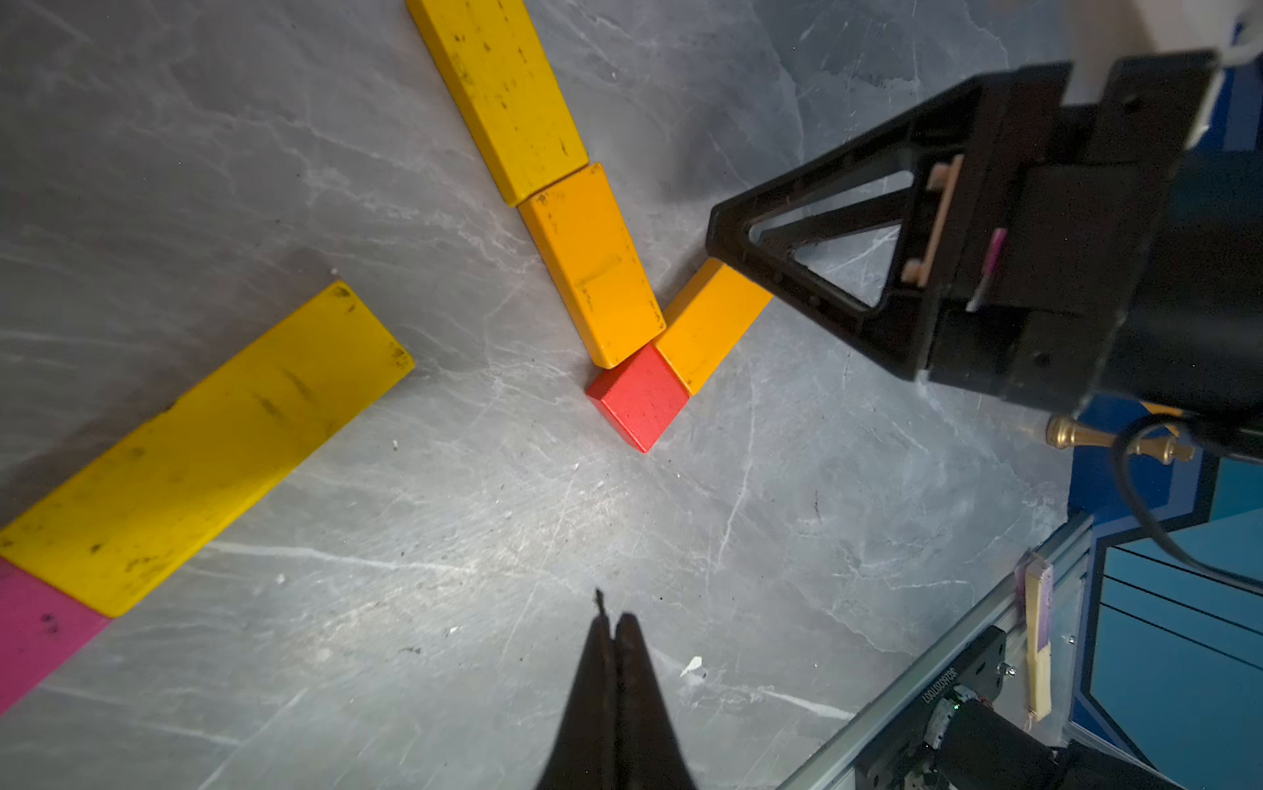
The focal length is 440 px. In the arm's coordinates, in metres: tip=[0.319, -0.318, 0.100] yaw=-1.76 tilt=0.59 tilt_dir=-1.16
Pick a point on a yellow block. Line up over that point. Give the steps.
Yellow block: pixel (112, 533)
Where the gripper would land: (511, 501)
Error right in the image ≈ -0.099 m
Error up in the image ≈ 0.017 m (measured in the arm's xy plane; from this camera angle, the point appears below the landing spot)
Image right, in the arm's axes = (cos(yaw), sin(yaw)) = (cos(-1.76), sin(-1.76)) = (-0.188, -0.982)
Image up, in the arm's axes = (-sin(yaw), cos(yaw)) = (0.982, -0.188)
Move = error right × image right + error up × image up = -0.099 × (-0.188, -0.982) + 0.017 × (0.982, -0.188) = (0.035, 0.094) m
New position = tip + move = (0.319, -0.318) + (0.035, 0.094) = (0.354, -0.224) m
Length of the move = √(0.035² + 0.094²) = 0.100 m
Already lined up (within 0.02 m)? 0.100 ≥ 0.02, so no
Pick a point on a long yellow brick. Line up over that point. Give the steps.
Long yellow brick: pixel (576, 226)
Where the gripper would land: (511, 501)
Error right in the image ≈ 0.021 m
Error up in the image ≈ 0.093 m
Image right, in the arm's axes = (cos(yaw), sin(yaw)) = (cos(-1.76), sin(-1.76)) = (-0.188, -0.982)
Image up, in the arm's axes = (-sin(yaw), cos(yaw)) = (0.982, -0.188)
Move = error right × image right + error up × image up = 0.021 × (-0.188, -0.982) + 0.093 × (0.982, -0.188) = (0.087, -0.038) m
New position = tip + move = (0.319, -0.318) + (0.087, -0.038) = (0.406, -0.356) m
Length of the move = √(0.087² + (-0.038)²) = 0.095 m
Already lined up (within 0.02 m)? 0.095 ≥ 0.02, so no
